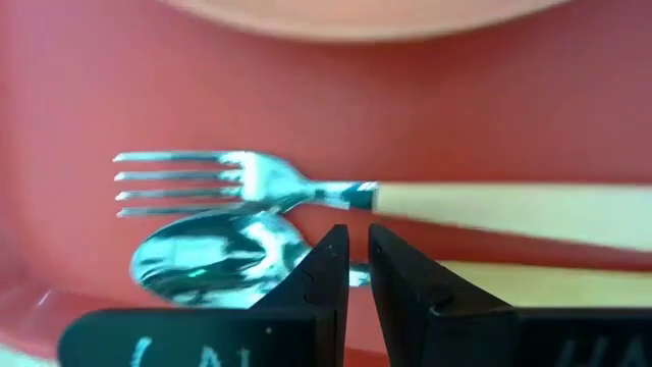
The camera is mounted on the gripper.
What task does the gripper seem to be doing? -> It seems to be picking up or putting down cutlery on a red surface.
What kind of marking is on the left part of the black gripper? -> pale printed letters
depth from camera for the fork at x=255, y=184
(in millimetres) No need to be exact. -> Roughly 128mm
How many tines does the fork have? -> The fork has four tines.
